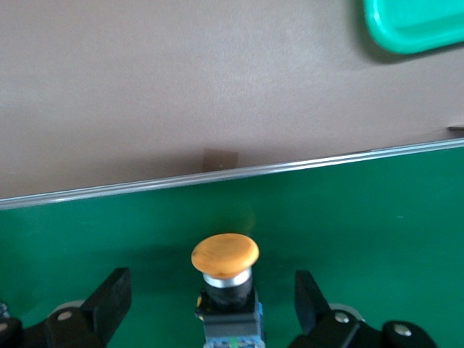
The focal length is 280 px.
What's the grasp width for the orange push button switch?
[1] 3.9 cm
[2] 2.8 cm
1
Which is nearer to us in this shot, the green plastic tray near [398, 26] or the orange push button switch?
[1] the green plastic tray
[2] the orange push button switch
2
